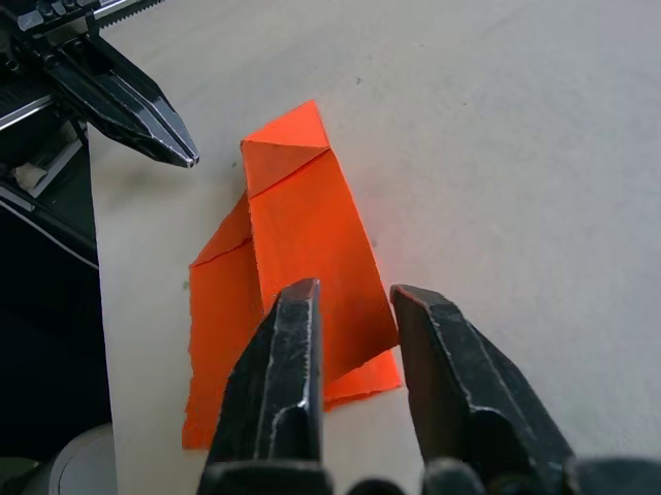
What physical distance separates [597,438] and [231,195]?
15.8cm

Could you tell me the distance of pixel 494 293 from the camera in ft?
0.397

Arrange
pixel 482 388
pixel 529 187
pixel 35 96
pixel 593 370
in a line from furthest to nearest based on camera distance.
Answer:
pixel 35 96, pixel 529 187, pixel 593 370, pixel 482 388

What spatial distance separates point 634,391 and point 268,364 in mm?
91

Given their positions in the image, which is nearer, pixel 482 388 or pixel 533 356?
pixel 482 388

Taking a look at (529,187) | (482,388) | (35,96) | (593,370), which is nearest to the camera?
(482,388)

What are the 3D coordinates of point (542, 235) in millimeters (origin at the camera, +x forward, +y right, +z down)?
(125, 66, -3)

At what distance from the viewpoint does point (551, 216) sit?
12.8cm

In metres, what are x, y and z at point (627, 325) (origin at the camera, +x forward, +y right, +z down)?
(0.104, 0.078, 0.021)

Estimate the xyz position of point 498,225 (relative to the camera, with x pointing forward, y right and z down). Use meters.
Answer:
(0.133, 0.055, -0.006)

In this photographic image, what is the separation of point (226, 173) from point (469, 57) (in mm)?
123

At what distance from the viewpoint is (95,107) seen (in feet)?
0.561

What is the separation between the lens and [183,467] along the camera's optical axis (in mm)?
129

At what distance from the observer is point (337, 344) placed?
0.106 metres

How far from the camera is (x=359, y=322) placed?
10.8 cm

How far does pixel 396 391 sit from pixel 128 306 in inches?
4.74

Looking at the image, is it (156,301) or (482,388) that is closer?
(482,388)

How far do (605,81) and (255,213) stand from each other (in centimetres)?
13.7

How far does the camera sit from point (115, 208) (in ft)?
0.687

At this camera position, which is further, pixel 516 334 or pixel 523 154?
pixel 523 154

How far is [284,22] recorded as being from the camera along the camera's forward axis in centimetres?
24.9

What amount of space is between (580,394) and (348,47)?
188 mm

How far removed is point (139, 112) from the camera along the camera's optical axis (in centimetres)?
17.6
